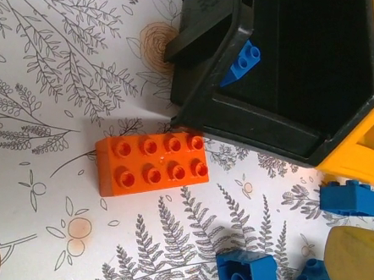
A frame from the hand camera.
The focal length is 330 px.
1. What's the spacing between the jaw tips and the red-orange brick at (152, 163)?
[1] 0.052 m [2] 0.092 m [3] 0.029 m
2
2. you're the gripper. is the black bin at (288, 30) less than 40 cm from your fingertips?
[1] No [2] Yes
2
